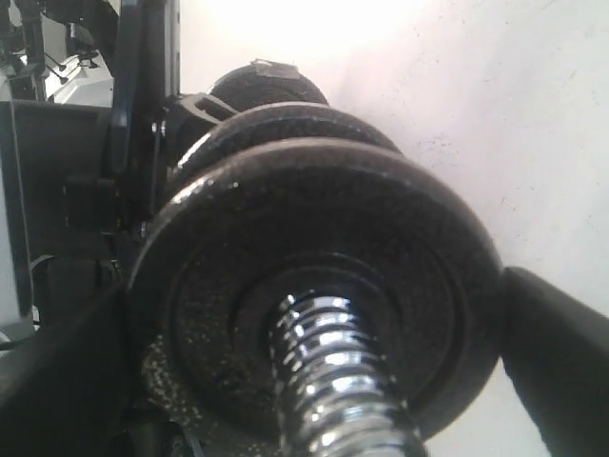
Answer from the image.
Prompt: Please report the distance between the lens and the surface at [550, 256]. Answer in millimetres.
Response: 169 millimetres.

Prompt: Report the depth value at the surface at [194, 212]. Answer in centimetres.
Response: 9.0 centimetres.

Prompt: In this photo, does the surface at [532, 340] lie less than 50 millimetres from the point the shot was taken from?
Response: No.

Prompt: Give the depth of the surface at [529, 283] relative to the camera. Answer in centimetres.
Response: 9.5 centimetres.

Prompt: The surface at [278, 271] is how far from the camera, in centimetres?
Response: 9.4 centimetres.

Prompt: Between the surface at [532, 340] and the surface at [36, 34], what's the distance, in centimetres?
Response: 142.1 centimetres.

